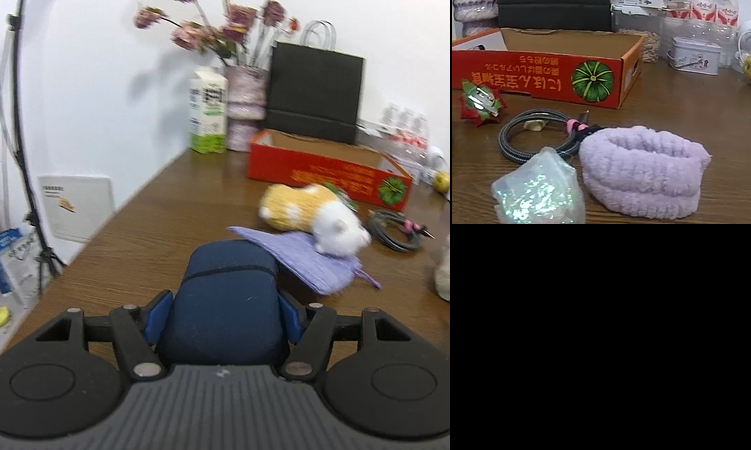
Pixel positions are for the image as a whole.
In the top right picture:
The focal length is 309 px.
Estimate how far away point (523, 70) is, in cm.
43.7
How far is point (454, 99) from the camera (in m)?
0.463
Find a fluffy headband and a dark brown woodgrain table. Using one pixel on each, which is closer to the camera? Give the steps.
Fluffy headband: at (642, 170), depth ~ 20.9 cm
Dark brown woodgrain table: at (742, 189), depth ~ 25.7 cm
Compare the depths: 20.9 < 25.7
Closer: fluffy headband
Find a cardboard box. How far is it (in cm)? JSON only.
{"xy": [534, 79], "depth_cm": 43.7}
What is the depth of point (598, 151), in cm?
22.4
